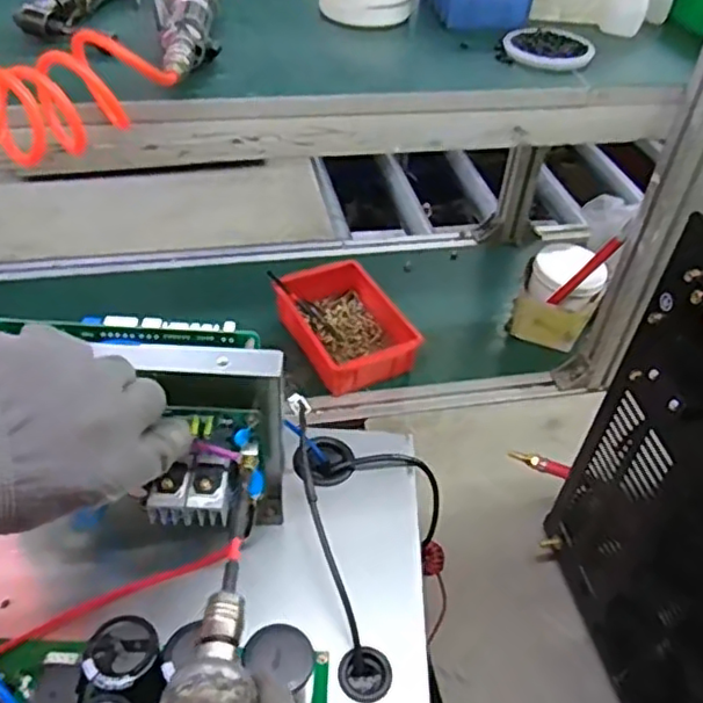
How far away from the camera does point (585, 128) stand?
0.70m

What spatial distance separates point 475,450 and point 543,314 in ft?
0.76

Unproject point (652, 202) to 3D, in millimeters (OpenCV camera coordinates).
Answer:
(324, -160, 750)

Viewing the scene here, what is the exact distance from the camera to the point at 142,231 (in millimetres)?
1182

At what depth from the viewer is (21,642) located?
1.255 ft

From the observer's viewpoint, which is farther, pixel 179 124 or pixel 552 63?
pixel 552 63

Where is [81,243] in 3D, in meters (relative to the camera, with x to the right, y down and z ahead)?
(-0.449, -0.180, 1.159)

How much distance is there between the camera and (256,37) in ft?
2.41

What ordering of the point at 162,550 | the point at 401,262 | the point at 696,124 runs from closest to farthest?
the point at 162,550
the point at 696,124
the point at 401,262

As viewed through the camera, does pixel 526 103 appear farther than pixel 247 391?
Yes

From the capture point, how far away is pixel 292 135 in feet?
2.10

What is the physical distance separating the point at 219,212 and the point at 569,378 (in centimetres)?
65.3

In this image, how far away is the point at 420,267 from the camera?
43.81 inches

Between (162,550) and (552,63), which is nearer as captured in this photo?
(162,550)

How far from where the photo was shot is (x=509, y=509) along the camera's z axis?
2.538 feet

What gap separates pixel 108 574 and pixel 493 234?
2.885 feet

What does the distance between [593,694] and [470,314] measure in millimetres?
583

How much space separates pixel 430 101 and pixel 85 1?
368 mm

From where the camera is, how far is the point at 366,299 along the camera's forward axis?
1007mm

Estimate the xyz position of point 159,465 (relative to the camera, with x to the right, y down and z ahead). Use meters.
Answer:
(-0.092, 0.055, 0.333)

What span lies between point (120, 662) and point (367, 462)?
213mm

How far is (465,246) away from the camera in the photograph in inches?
45.75

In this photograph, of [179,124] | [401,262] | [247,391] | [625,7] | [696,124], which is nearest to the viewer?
[247,391]
